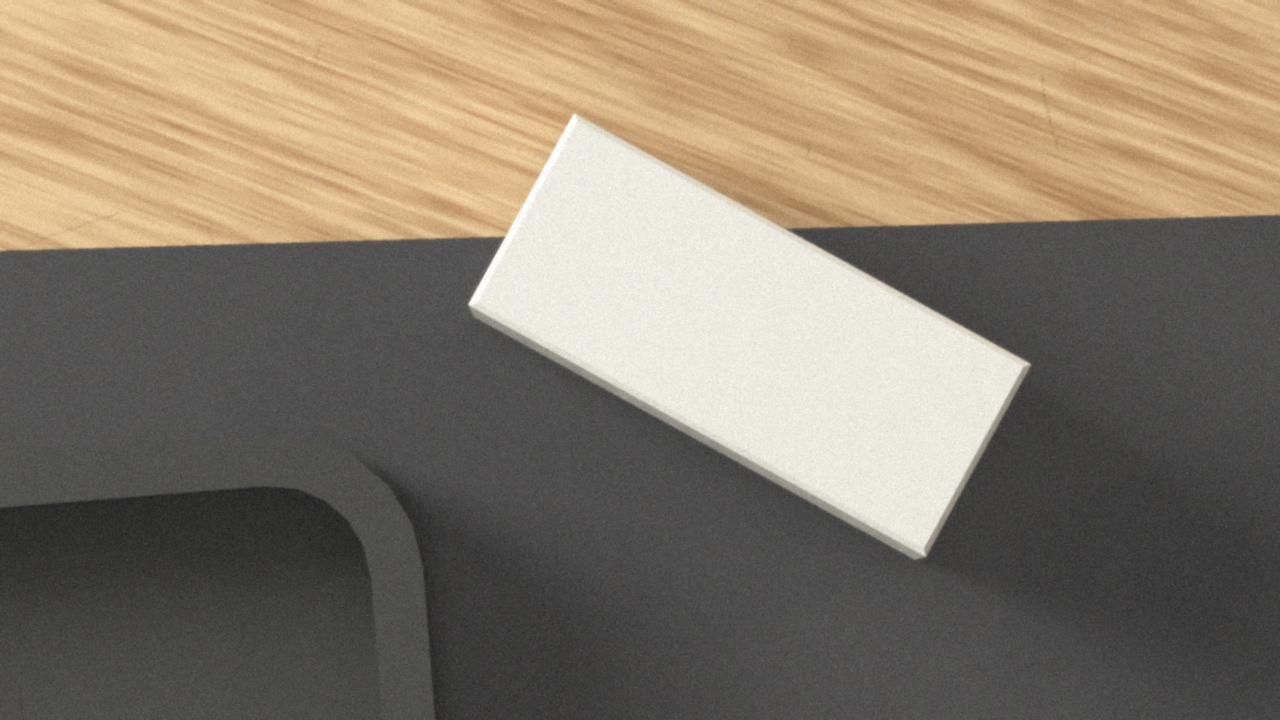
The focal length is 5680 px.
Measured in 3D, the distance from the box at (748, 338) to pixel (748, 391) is 7 mm.
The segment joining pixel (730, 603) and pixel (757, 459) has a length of 35 mm.
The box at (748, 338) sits 753 mm from the camera.
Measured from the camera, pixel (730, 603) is 781 mm away.
